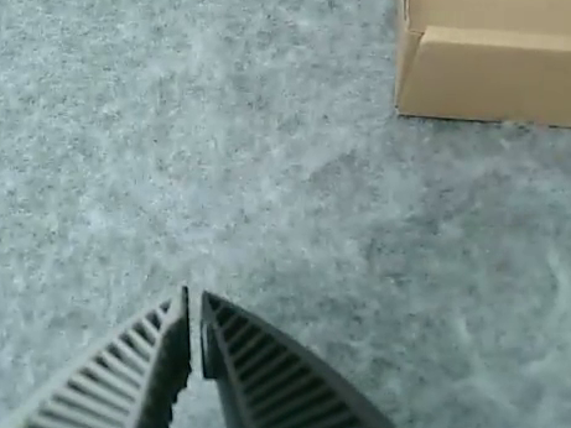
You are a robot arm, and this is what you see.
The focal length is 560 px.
Input: Check which of the spot at (420, 309) and the spot at (207, 149) is farther from the camera.
Output: spot at (207, 149)
Input: is the spot at (318, 43) nearer to camera compared to the spot at (455, 72)
Write 1 for yes and 0 for no.
Output: 0
Input: The spot at (373, 130) to the spot at (517, 202), how far (inches)? Leave out the unit.
Output: 2.0
Input: What's the z-distance of the spot at (304, 81) from the camera (inches)? Leave out the unit.
Output: 8.3
Input: Let me know the depth of the spot at (373, 130). In inches, please. Leave out the unit.
Output: 7.9
